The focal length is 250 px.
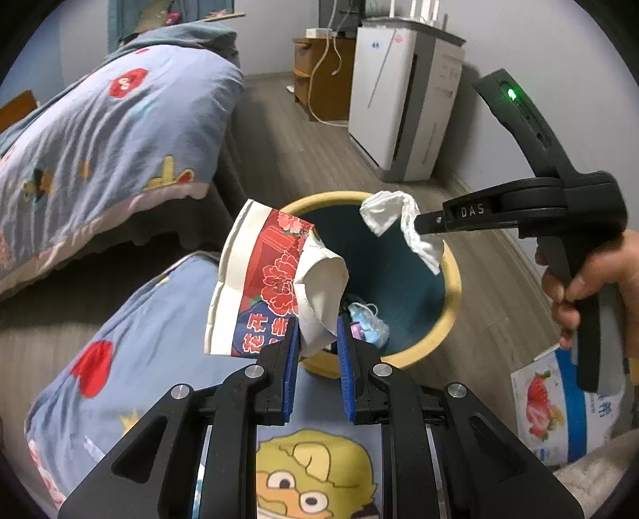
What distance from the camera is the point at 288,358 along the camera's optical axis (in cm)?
8.5

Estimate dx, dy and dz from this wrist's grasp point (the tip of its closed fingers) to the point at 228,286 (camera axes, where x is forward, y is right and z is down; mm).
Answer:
(6, -53, -22)

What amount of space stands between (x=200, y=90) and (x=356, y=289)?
0.45 metres

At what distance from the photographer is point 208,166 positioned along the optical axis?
0.902 ft

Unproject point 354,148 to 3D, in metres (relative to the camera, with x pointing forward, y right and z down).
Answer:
(1.007, 0.153, -0.516)

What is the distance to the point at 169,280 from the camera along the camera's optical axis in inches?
11.17

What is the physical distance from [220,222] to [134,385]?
0.35 m

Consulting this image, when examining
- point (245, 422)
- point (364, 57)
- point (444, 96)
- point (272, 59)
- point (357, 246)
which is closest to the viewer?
point (245, 422)

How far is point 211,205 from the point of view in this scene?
0.43 m

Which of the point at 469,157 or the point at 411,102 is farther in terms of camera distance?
the point at 469,157

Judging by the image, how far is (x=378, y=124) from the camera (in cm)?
75.3

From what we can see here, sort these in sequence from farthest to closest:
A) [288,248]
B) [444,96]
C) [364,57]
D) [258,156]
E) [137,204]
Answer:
1. [258,156]
2. [364,57]
3. [444,96]
4. [137,204]
5. [288,248]

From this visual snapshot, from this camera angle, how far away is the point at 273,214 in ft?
0.50

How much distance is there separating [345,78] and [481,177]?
84.4 centimetres

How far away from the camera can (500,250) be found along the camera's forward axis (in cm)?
65.9

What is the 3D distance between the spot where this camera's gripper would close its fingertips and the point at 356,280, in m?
0.36

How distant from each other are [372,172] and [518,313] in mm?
720

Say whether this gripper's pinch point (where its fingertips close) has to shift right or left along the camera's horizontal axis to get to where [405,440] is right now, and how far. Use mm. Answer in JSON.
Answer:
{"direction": "right", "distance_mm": 21}

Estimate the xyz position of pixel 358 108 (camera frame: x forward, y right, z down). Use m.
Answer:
(0.849, 0.157, -0.632)

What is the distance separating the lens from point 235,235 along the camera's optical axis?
14.4 cm

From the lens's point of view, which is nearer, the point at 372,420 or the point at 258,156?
the point at 372,420

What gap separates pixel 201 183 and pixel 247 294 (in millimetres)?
211

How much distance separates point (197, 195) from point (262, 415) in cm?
28.9

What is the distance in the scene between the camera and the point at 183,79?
0.769 ft

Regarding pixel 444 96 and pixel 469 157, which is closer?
pixel 444 96

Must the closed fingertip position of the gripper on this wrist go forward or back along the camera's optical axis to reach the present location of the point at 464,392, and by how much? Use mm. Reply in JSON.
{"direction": "back", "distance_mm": 72}

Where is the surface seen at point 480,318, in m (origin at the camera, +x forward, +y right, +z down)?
(0.529, 0.416, 0.141)
